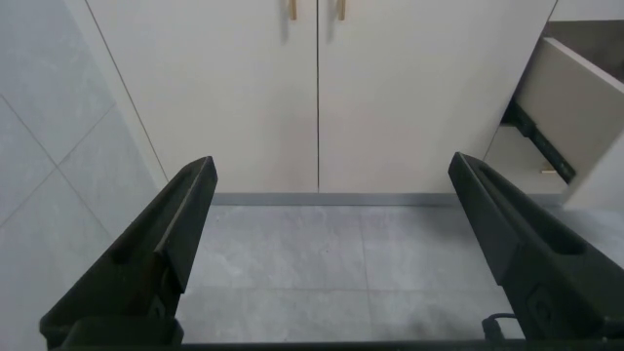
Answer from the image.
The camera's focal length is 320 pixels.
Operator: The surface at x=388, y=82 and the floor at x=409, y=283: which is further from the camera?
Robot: floor at x=409, y=283
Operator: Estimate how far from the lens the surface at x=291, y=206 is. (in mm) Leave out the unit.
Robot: 1050
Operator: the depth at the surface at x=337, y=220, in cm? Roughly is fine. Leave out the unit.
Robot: 100
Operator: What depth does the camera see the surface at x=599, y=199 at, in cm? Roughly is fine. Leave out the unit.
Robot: 53
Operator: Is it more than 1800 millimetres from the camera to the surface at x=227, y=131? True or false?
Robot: false
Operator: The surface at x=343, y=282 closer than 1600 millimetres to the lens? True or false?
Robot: true
